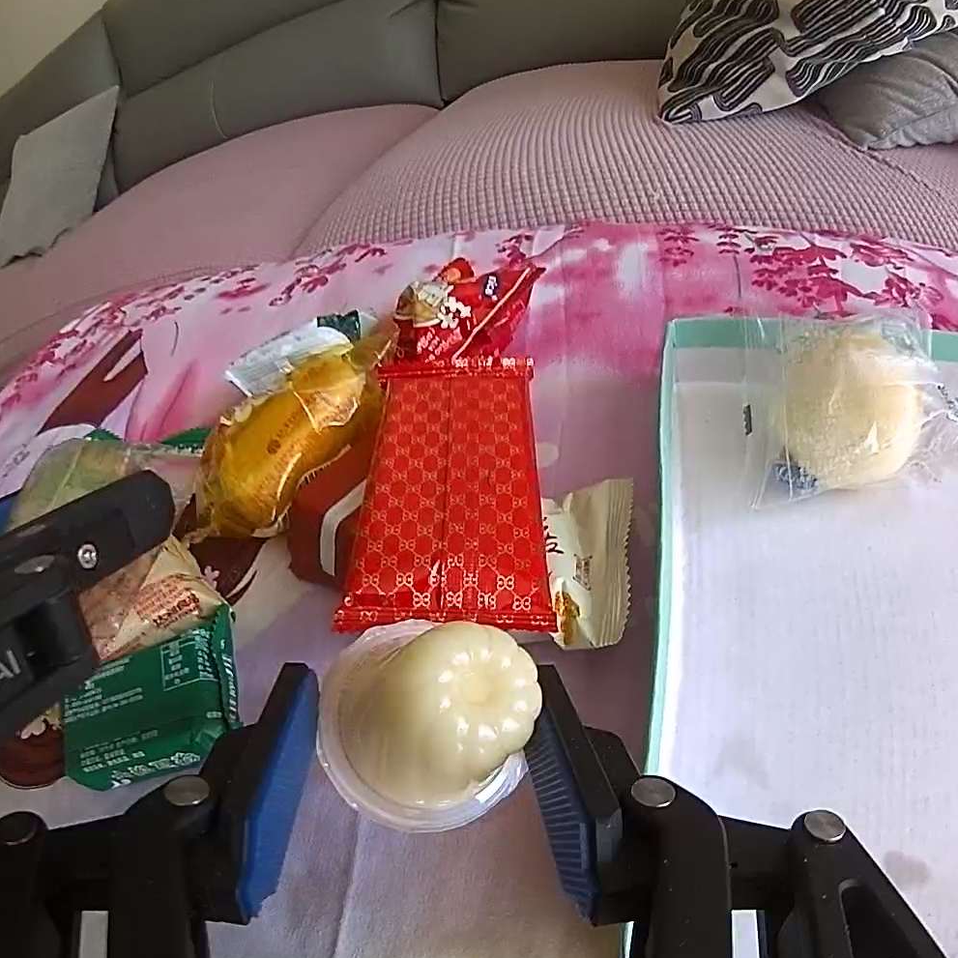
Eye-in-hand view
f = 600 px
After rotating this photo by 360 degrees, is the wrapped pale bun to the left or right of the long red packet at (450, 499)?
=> right
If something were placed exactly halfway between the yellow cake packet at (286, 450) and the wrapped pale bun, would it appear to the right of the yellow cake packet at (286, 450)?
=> yes
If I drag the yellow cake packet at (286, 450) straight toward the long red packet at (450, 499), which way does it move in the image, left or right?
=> right
